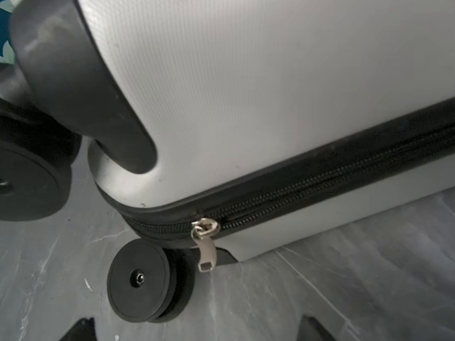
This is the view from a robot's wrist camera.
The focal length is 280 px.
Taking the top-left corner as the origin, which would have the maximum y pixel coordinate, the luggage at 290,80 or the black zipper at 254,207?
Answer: The black zipper.
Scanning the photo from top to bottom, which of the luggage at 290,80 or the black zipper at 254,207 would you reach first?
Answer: The luggage.
